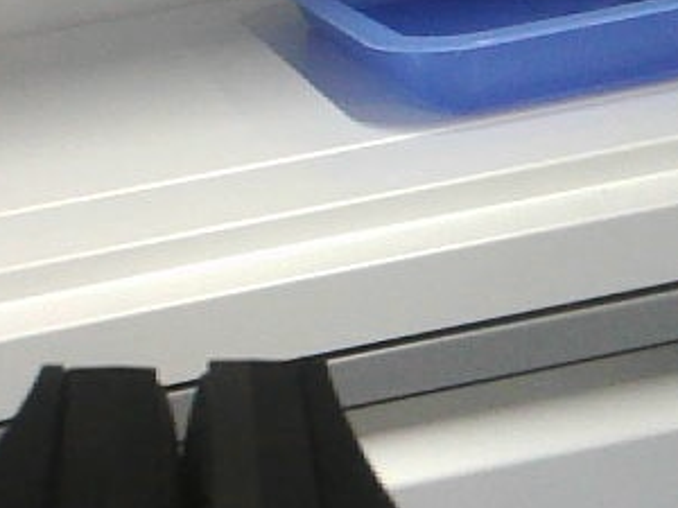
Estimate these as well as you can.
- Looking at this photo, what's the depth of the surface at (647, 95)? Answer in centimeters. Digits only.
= 40.2
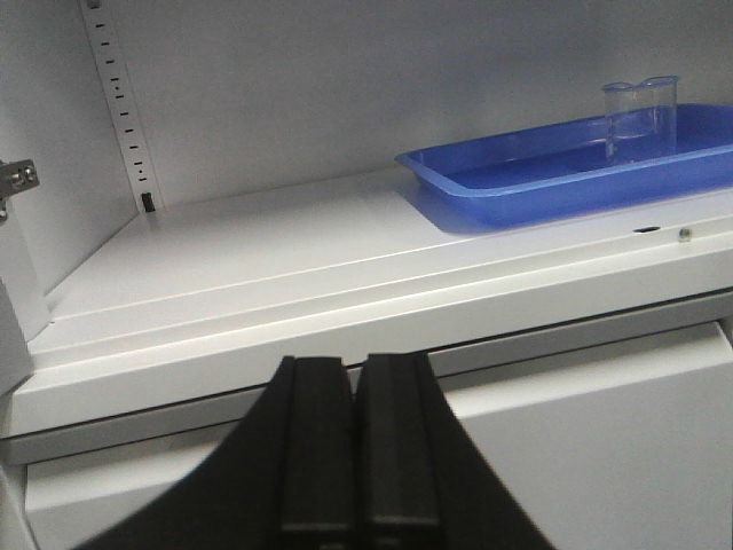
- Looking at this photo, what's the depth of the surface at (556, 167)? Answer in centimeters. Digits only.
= 55.4
